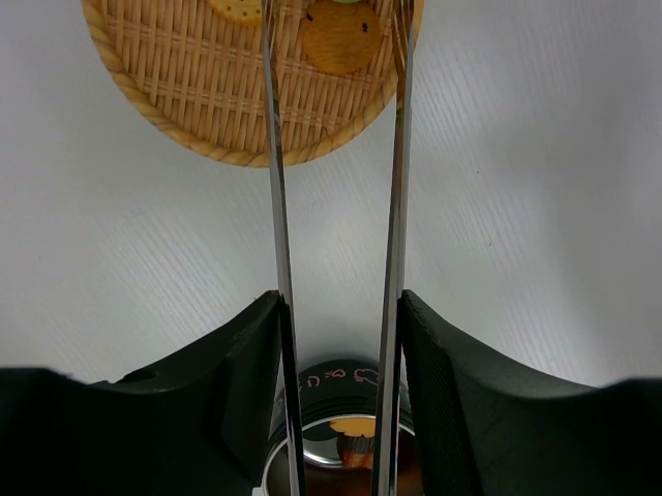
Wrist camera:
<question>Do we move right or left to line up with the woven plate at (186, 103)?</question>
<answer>left</answer>
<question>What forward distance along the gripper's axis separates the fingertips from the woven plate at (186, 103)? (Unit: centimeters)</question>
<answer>13.0 cm</answer>
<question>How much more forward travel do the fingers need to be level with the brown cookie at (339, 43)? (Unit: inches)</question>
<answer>5.8 in</answer>
